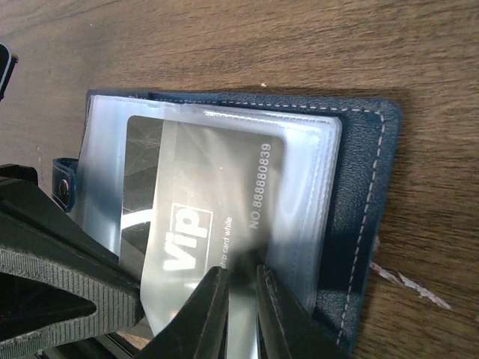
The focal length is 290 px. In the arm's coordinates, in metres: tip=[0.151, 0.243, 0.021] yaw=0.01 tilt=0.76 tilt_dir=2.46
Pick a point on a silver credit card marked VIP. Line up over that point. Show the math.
Silver credit card marked VIP: at (209, 202)
Spot straight below the gripper: (243, 284)
Gap right in the picture ≈ -0.012 m
Gap up in the picture ≈ 0.026 m
Picture right, in the arm's axes = (cos(yaw), sin(yaw)) = (cos(0.01), sin(0.01)) = (1.000, 0.010)
Picture up, in the arm's axes = (-sin(yaw), cos(yaw)) = (-0.010, 1.000)
Move = gap right · picture right + gap up · picture up = -0.012 · (1.000, 0.010) + 0.026 · (-0.010, 1.000) = (-0.012, 0.026) m
New position = tip + move = (0.151, 0.243) + (-0.012, 0.026) = (0.139, 0.269) m
Length of the move = √((-0.012)² + 0.026²) = 0.029 m
Lined up before the move (within 0.02 m)? 0.029 ≥ 0.02, so no
